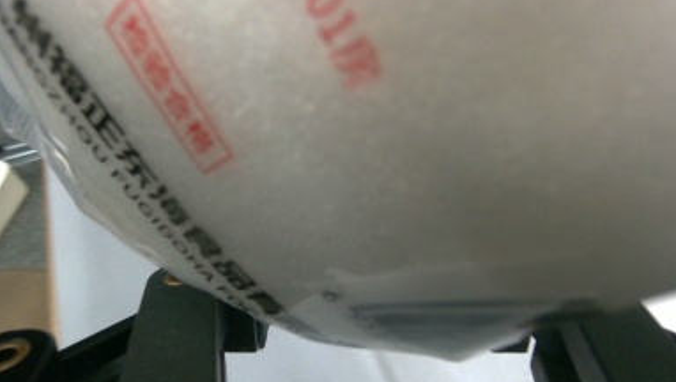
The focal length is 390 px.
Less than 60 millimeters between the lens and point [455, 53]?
Yes
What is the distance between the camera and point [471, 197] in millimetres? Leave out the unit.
42
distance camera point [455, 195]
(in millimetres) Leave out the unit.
43
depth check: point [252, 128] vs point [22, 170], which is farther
point [22, 170]
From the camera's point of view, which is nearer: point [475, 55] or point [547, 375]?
point [475, 55]
